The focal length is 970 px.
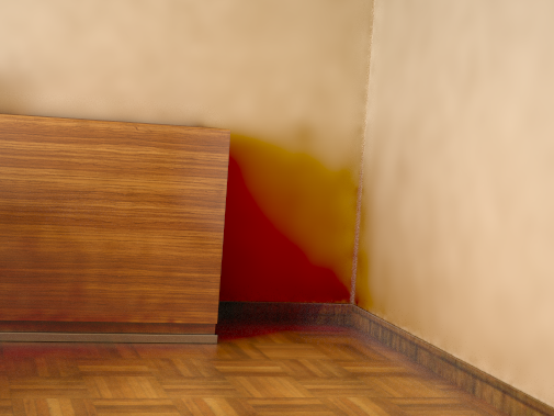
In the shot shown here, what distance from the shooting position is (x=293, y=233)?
461cm

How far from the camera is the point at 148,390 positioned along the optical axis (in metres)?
3.34

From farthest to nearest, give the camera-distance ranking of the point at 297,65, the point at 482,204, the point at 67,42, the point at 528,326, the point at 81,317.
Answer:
the point at 297,65, the point at 67,42, the point at 81,317, the point at 482,204, the point at 528,326

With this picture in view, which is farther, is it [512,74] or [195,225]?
[195,225]

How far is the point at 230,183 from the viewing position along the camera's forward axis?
177 inches

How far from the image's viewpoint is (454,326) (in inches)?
150

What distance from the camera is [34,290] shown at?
383 centimetres

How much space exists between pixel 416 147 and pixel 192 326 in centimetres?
121

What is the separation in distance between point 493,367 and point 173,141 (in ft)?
4.92

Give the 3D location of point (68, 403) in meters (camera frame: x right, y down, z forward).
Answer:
(-0.67, 0.62, 3.11)

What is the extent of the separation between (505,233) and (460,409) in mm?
630

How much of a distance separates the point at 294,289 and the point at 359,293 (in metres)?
0.31

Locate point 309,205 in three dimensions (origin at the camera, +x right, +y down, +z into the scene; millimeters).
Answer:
(154, -13, 4626)

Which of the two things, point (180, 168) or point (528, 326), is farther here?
point (180, 168)

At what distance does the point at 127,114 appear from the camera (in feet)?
14.1

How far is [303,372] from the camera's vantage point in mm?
3755

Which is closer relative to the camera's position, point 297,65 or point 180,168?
point 180,168

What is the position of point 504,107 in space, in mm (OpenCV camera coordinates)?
(810, -364, 3521)

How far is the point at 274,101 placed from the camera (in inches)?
178

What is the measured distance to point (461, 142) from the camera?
3.80 m

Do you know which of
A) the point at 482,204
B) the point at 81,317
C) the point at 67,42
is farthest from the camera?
the point at 67,42

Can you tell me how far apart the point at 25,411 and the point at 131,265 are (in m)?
1.04

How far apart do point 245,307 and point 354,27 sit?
1421 millimetres
